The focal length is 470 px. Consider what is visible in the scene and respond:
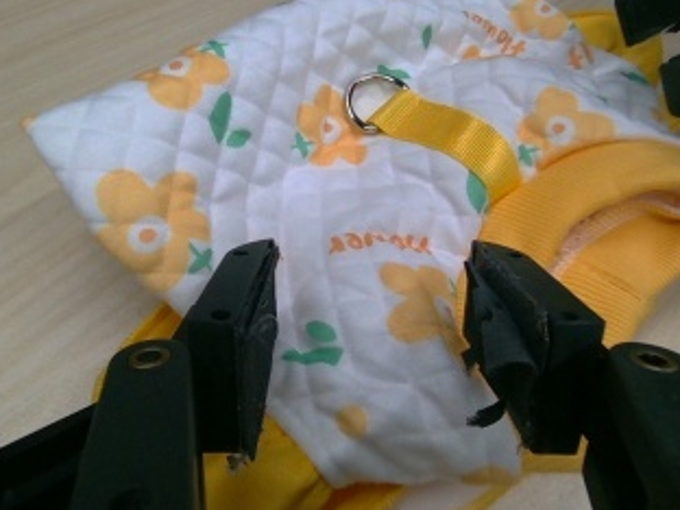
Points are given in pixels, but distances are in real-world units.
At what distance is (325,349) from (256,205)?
44mm

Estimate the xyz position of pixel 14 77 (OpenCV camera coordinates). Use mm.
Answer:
(-127, -69, 180)

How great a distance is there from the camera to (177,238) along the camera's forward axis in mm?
100

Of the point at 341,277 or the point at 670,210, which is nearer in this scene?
the point at 341,277

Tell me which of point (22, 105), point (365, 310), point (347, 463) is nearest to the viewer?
point (347, 463)

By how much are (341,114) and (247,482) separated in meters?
0.112

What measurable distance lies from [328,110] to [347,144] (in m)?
0.013

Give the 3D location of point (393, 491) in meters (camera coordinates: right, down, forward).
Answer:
(0.010, 0.045, 0.089)

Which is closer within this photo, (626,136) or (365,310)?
(365,310)

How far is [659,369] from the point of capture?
0.208 ft

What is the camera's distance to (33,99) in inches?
6.86

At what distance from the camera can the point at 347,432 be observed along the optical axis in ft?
0.276

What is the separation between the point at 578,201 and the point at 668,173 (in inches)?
1.07

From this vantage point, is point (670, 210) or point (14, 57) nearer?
point (670, 210)

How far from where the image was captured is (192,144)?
119mm

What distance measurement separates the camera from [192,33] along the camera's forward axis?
208 mm

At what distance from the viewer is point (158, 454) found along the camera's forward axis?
5.0 cm

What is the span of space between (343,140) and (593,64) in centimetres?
10.7

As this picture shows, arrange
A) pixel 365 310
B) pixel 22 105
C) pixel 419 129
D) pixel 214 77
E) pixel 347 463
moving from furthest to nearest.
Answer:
pixel 22 105
pixel 419 129
pixel 214 77
pixel 365 310
pixel 347 463

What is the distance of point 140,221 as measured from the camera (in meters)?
0.108

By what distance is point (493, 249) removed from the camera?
0.303 ft

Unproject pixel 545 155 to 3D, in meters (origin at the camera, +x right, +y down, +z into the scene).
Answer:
(0.063, -0.030, 0.144)

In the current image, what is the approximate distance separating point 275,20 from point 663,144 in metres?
0.124
